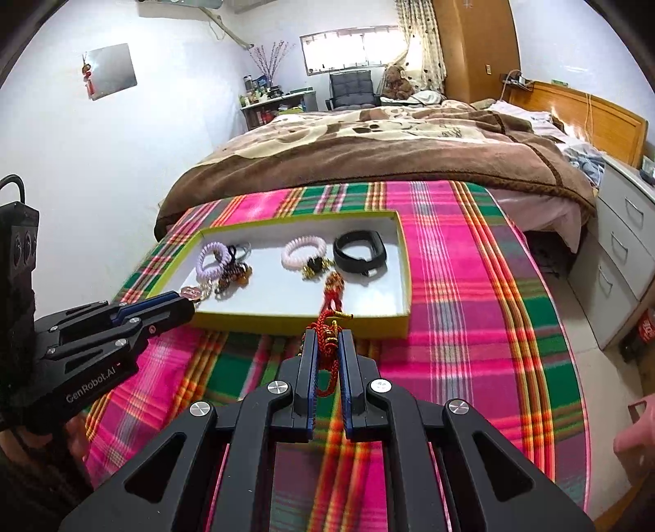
### camera frame is x right, y down, z forward. where is the black wristband, in mm?
[25, -10, 246]

